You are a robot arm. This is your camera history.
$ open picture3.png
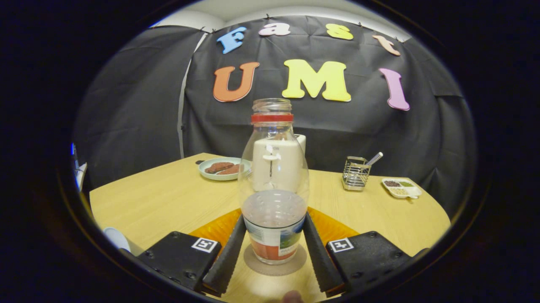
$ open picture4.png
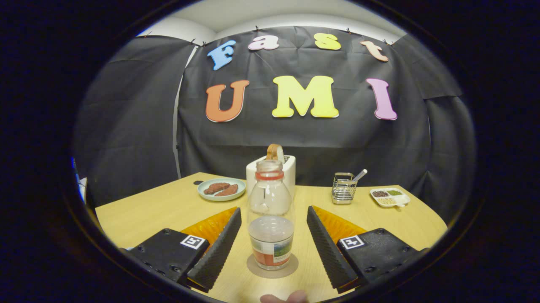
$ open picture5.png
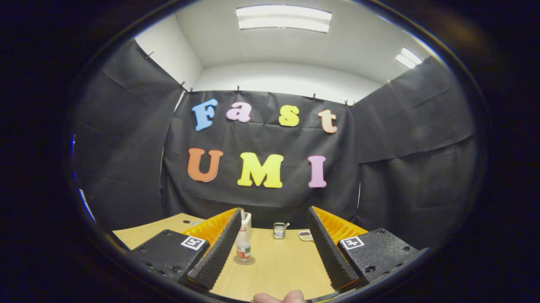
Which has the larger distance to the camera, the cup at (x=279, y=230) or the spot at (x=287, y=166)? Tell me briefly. The spot at (x=287, y=166) is the farther one.
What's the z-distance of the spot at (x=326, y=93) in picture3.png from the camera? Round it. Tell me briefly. 55 centimetres, roughly.
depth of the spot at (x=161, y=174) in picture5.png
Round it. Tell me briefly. 97 centimetres from the camera.
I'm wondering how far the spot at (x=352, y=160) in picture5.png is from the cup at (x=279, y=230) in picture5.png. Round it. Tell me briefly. About 91 centimetres apart.
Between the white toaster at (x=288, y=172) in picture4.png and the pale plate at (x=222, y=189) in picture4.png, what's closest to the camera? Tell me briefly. Should be the white toaster.
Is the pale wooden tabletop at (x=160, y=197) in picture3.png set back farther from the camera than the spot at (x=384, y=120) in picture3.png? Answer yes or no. no
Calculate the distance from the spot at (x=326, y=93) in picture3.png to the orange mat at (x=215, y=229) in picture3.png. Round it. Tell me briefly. 68 centimetres or so.
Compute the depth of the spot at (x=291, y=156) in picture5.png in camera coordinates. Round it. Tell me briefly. Roughly 110 centimetres.
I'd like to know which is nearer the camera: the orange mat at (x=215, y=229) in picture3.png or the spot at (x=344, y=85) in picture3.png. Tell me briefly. The orange mat at (x=215, y=229) in picture3.png is closer to the camera.
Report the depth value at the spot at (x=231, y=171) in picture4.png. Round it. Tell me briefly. Somewhere near 78 centimetres.
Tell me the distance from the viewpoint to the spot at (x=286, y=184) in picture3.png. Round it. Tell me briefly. About 10 centimetres.
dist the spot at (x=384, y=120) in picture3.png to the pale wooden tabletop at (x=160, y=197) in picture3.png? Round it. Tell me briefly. Roughly 92 centimetres.
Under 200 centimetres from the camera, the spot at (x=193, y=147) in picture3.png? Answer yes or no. yes
